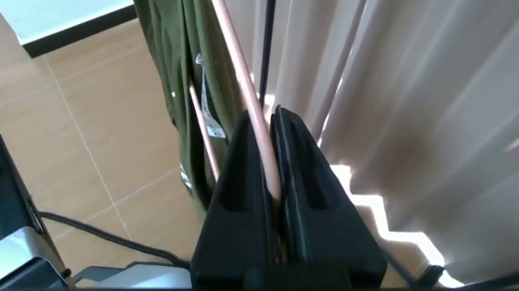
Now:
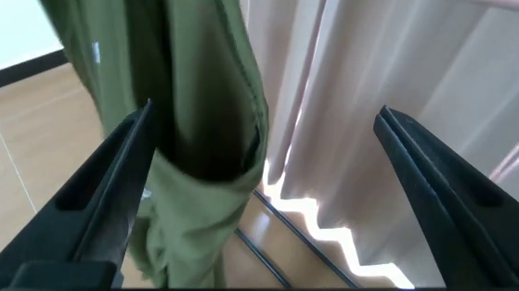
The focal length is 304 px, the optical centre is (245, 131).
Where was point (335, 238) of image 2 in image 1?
[367, 204]
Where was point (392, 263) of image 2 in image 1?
[421, 232]
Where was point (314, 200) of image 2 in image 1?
[348, 168]
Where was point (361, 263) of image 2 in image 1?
[390, 229]
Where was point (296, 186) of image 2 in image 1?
[332, 153]
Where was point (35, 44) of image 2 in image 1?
[88, 7]
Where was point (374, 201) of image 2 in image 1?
[409, 171]
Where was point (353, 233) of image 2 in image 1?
[385, 200]
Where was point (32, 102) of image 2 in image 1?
[86, 62]
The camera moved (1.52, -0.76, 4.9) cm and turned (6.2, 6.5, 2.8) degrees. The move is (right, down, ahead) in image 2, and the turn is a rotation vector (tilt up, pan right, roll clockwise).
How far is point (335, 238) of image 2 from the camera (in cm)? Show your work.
In image 1: (367, 204)
Lens distortion: small
With the camera's turn undone = (367, 204) rotated by (-6.2, -6.5, -2.8) degrees = (336, 231)
Disparity in y = 231 - 238 = -7 px, too small to triangulate
Depth by eye ≈ 108.5 cm
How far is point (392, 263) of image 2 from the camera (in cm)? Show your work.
In image 1: (421, 232)
Lens distortion: small
With the camera's turn undone = (421, 232) rotated by (-6.2, -6.5, -2.8) degrees = (389, 255)
Disparity in y = 255 - 263 = -8 px, too small to triangulate
Depth by eye ≈ 100.6 cm
